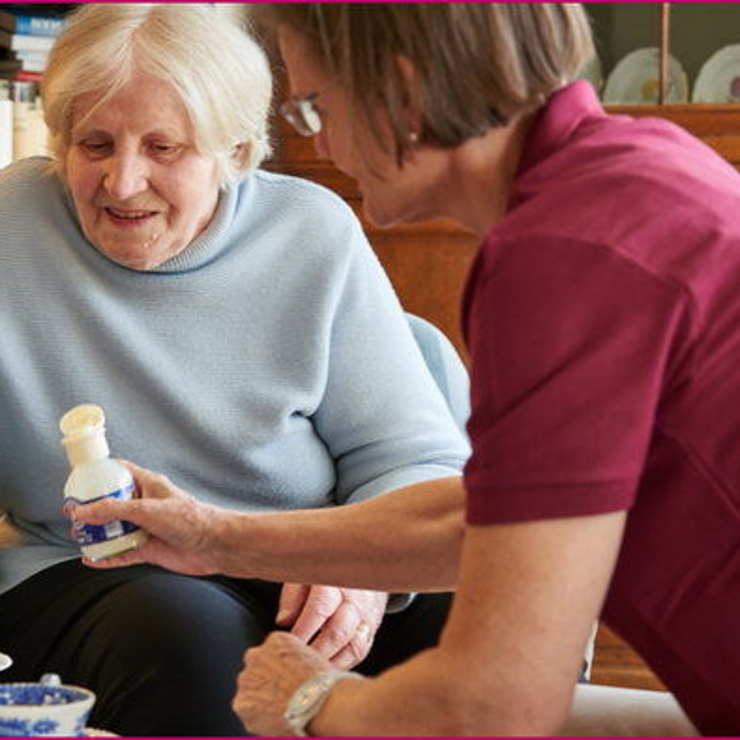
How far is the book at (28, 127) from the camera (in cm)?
331.1
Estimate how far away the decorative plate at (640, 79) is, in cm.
320.9
